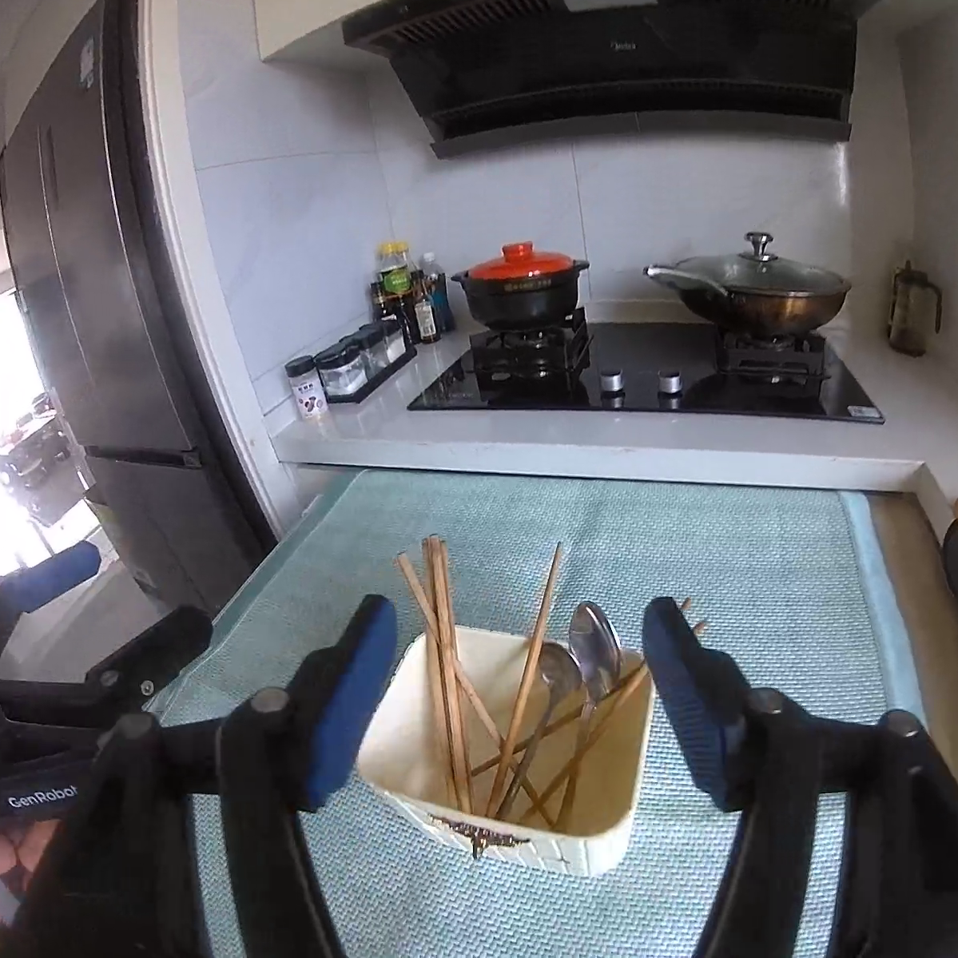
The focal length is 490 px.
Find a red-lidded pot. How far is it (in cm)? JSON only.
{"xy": [526, 288], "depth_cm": 78.7}
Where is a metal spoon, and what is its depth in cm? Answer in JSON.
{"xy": [558, 667], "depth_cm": 29.6}
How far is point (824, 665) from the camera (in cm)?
36.4
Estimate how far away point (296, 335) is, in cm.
86.0
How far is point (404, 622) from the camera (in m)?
0.499
